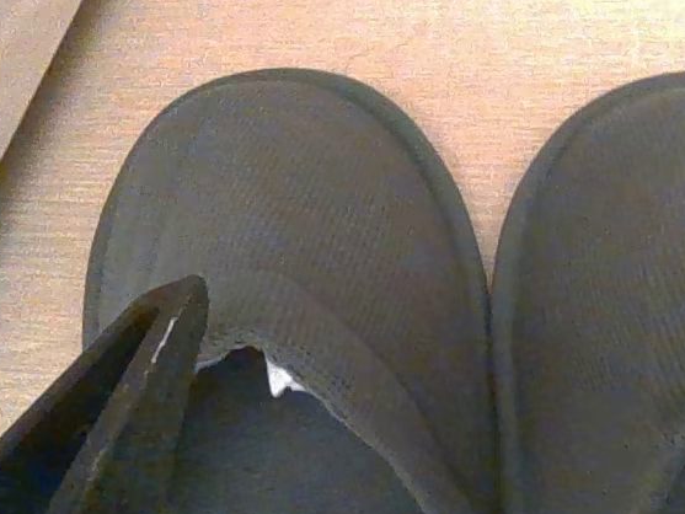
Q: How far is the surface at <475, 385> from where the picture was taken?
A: ~18.2 centimetres
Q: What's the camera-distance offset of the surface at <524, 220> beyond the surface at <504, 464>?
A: ~3.4 centimetres
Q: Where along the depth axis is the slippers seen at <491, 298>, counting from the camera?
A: ~20.6 centimetres
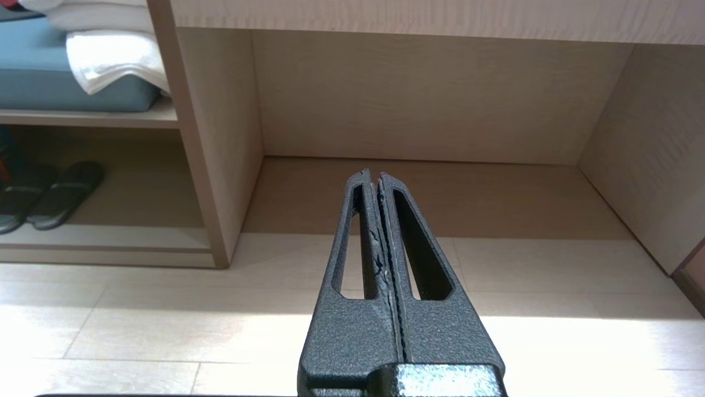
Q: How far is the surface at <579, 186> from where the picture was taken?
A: ~130.7 centimetres
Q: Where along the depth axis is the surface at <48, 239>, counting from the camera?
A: ~92.8 centimetres
